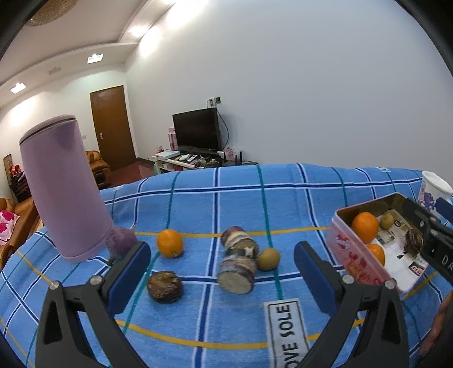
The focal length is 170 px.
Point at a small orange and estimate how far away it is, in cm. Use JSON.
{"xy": [169, 239], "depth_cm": 21.5}
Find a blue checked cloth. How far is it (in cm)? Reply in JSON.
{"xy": [213, 327], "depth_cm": 12.8}
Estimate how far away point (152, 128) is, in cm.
288.6
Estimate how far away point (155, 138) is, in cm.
293.6
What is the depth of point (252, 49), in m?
1.093
